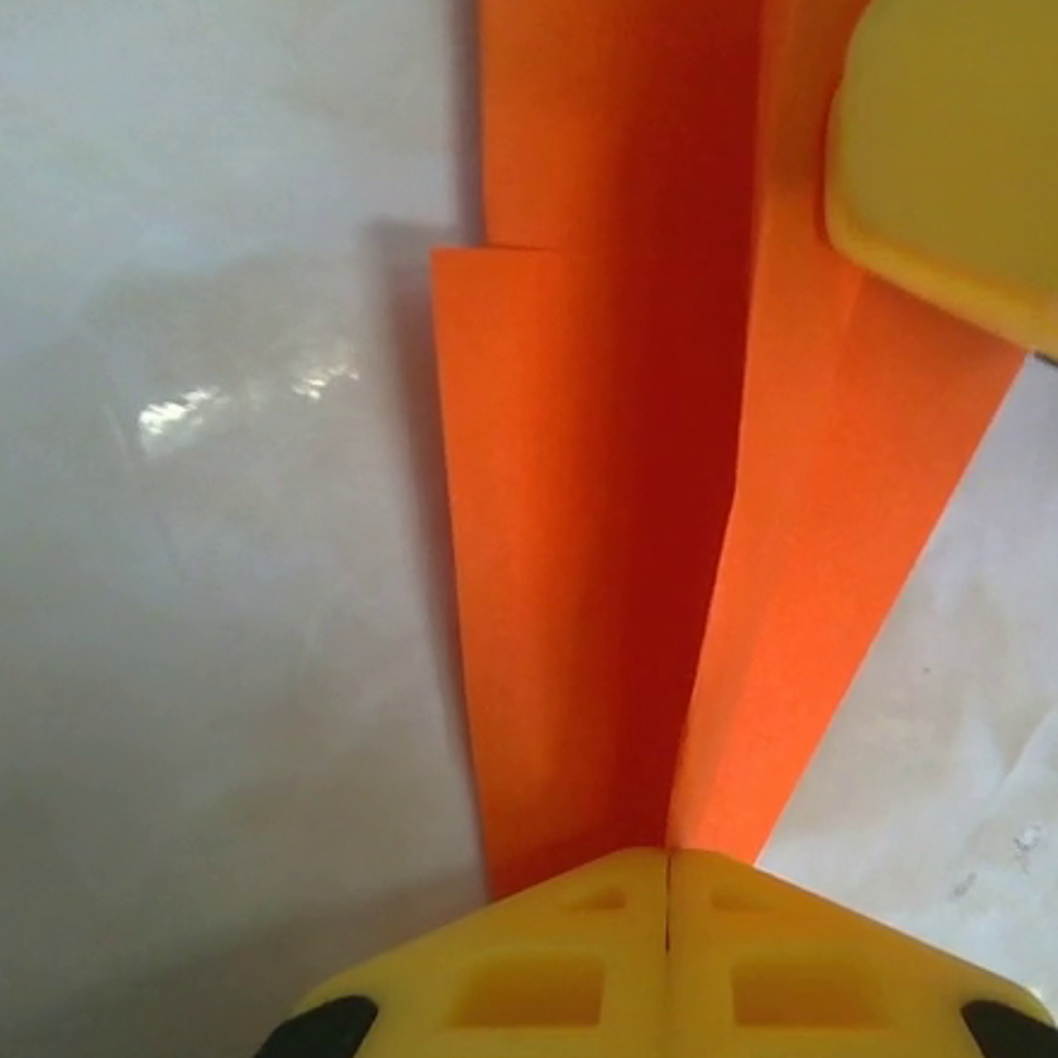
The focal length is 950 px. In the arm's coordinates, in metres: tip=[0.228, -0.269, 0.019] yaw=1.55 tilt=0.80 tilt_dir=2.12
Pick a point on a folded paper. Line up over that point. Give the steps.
Folded paper: pixel (607, 450)
Spot straight below the gripper: (633, 881)
Offset right in the picture ≈ -0.006 m
Offset up in the picture ≈ 0.045 m
Picture right, in the arm's axes = (cos(yaw), sin(yaw)) = (cos(1.55), sin(1.55)) = (0.021, 1.000)
Picture up, in the arm's axes = (-sin(yaw), cos(yaw)) = (-1.000, 0.021)
Move = offset right · picture right + offset up · picture up = -0.006 · (0.021, 1.000) + 0.045 · (-1.000, 0.021) = (-0.045, -0.005) m
New position = tip + move = (0.228, -0.269) + (-0.045, -0.005) = (0.183, -0.274) m
Distance to move = √((-0.045)² + (-0.005)²) = 0.045 m
Already lined up (within 0.02 m)? 0.045 ≥ 0.02, so no
